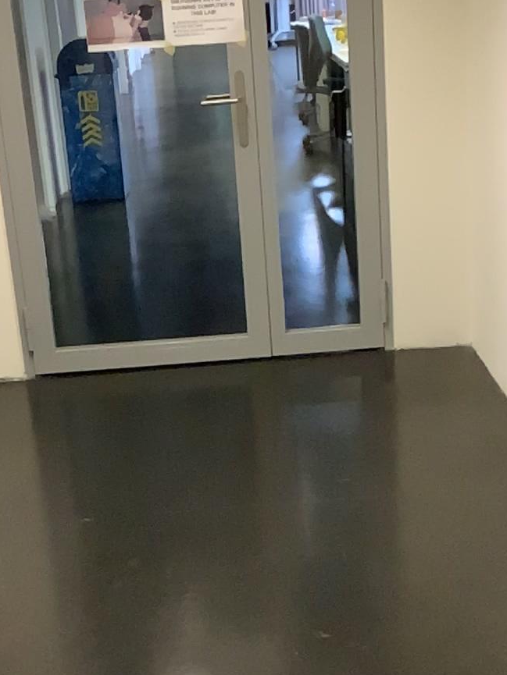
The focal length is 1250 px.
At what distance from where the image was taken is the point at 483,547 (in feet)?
11.0

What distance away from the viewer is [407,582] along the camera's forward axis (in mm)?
3203

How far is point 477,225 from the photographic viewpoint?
4.83m

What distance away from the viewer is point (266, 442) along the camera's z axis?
4182 millimetres

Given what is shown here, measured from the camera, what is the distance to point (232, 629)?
3.04 metres

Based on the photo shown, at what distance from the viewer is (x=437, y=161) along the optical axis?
483 centimetres

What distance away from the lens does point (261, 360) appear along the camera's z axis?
4996 millimetres

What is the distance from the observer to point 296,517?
362 centimetres
